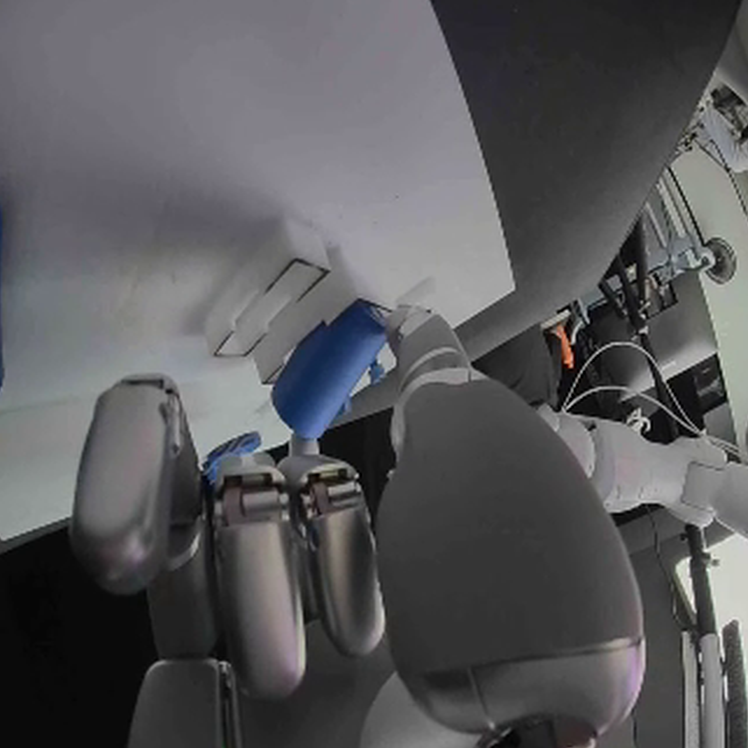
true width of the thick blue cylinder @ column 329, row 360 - 2.9 cm
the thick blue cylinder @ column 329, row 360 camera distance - 13.6 cm
